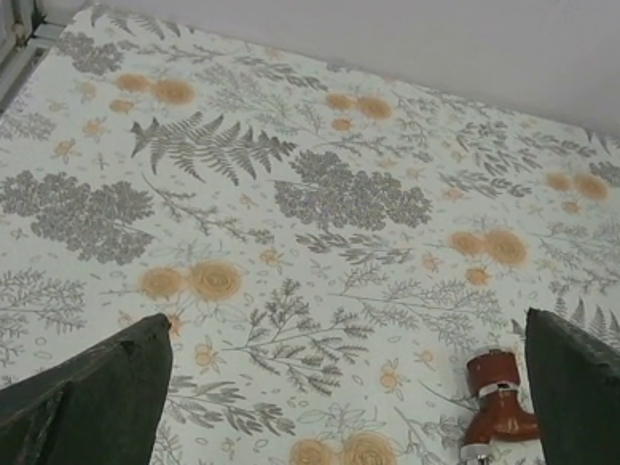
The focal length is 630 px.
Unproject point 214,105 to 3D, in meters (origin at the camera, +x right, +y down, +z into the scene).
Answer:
(-0.096, -0.128, 0.645)

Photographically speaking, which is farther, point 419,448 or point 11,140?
point 11,140

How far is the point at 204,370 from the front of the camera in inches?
17.58

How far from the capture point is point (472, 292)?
546 mm

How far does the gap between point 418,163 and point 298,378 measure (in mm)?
291

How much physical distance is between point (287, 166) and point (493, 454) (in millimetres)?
321

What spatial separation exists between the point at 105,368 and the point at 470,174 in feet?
1.931

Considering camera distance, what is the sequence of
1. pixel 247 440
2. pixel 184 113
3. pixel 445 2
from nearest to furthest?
pixel 247 440 → pixel 184 113 → pixel 445 2

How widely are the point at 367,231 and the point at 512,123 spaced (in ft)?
0.934

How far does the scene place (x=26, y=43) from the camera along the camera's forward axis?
0.697 m

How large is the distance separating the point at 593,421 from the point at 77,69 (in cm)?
63.4

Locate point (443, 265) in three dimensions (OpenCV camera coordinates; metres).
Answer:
(0.122, 0.030, 0.562)

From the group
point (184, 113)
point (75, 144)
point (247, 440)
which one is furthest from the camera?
point (184, 113)

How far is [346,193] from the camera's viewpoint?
0.598 metres

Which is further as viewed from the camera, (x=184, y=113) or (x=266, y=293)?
(x=184, y=113)

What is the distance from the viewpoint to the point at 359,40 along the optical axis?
72.0 cm

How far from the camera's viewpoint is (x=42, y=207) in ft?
1.688

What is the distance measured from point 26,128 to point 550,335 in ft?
1.789

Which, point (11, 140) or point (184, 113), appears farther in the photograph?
point (184, 113)

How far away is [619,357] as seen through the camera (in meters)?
0.112

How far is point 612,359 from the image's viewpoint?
0.361 ft

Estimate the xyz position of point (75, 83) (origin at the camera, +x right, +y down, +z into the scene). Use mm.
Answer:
(-226, -144, 624)

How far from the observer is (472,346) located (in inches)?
19.92
